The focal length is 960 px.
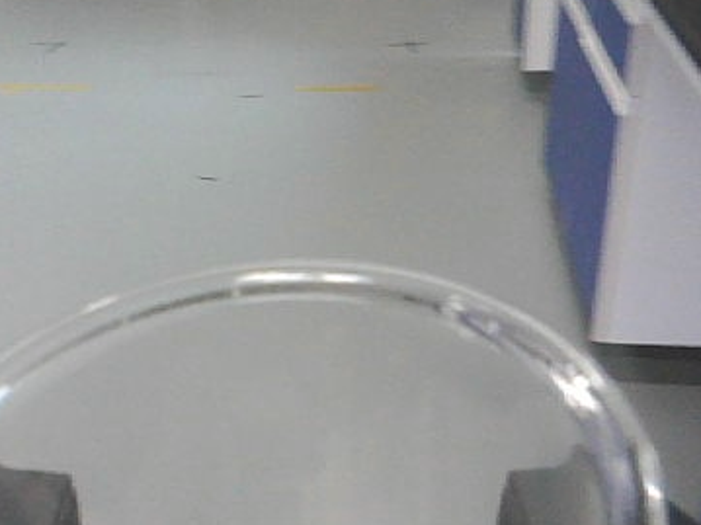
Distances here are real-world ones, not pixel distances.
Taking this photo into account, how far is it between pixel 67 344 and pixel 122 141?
272.5 centimetres

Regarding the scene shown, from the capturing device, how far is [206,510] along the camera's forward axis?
0.401 ft

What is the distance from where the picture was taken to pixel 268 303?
127 mm

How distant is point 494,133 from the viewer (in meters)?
2.79

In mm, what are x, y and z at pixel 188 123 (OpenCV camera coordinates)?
(-483, -414, 2862)

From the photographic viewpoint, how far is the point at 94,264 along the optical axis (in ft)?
7.04

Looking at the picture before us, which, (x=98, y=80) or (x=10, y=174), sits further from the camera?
(x=98, y=80)

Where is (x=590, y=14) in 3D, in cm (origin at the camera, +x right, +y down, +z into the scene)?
(44.4, -46.2, 184.7)

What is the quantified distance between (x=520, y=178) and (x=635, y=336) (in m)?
0.85

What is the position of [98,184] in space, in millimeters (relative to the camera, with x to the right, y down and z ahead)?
(-662, -206, 2512)

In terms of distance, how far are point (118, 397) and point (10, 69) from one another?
11.272ft

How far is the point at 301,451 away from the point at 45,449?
0.108ft

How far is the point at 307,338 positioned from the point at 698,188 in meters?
1.59

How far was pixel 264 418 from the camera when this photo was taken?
127 millimetres

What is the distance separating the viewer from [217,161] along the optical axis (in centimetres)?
262.9

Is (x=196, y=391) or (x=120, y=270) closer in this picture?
(x=196, y=391)

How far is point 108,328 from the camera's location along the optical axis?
12.4 centimetres

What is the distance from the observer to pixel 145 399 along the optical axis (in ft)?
0.41

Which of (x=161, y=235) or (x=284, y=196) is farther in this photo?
(x=284, y=196)

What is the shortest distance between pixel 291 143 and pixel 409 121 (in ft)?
1.21

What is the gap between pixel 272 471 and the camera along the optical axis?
0.412ft

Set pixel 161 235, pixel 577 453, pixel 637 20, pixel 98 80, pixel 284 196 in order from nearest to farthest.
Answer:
pixel 577 453 → pixel 637 20 → pixel 161 235 → pixel 284 196 → pixel 98 80

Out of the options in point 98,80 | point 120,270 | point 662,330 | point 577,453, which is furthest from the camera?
point 98,80
